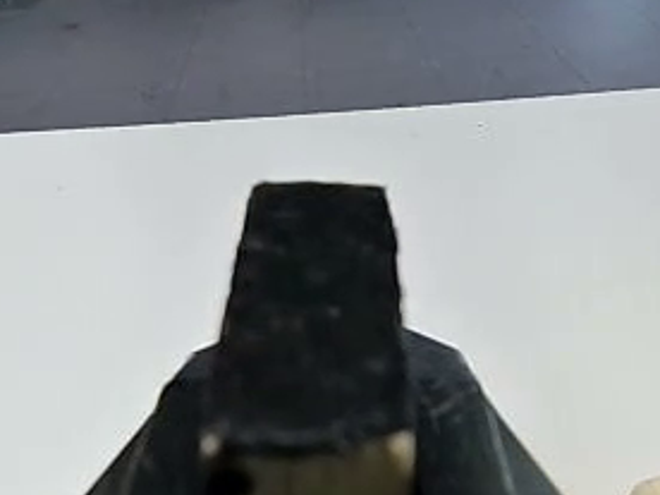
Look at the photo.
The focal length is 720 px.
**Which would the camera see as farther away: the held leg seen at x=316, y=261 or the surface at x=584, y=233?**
surface at x=584, y=233

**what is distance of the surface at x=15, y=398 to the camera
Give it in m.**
0.228

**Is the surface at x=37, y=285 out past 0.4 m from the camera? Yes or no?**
no

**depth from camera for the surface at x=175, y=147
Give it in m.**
0.363

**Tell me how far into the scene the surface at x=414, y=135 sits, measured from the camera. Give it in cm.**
35.8

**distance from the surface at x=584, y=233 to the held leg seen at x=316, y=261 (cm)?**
23.3

